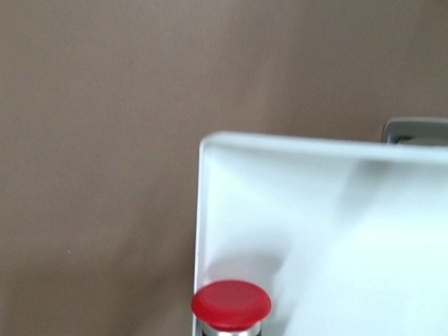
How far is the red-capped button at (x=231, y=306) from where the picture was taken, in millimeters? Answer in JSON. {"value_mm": 200}
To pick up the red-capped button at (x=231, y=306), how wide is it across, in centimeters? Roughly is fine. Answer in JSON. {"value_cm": 4}
